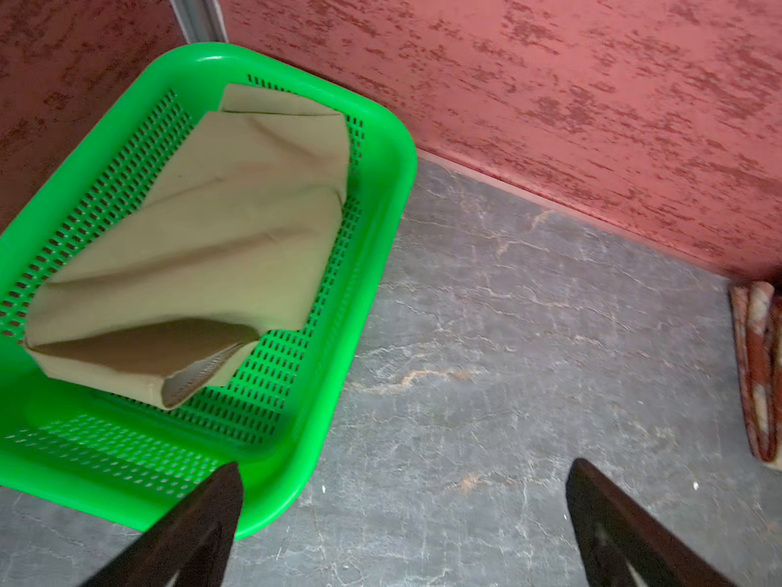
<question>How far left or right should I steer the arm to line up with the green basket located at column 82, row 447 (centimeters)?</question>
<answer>Approximately 22.9 cm left.</answer>
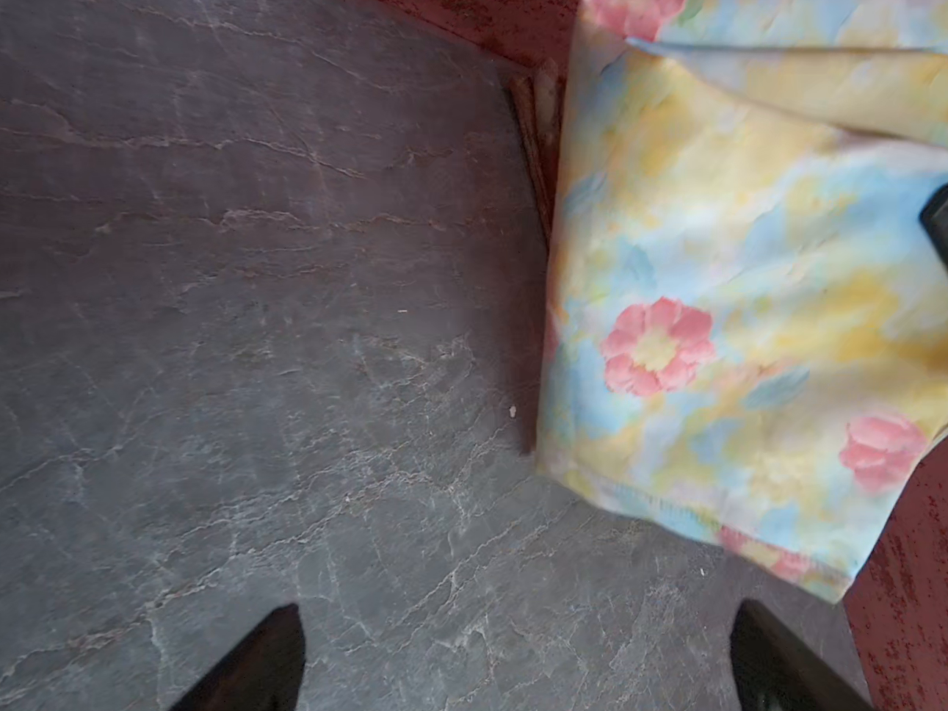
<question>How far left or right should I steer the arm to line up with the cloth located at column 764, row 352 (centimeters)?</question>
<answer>Approximately 11.0 cm right.</answer>
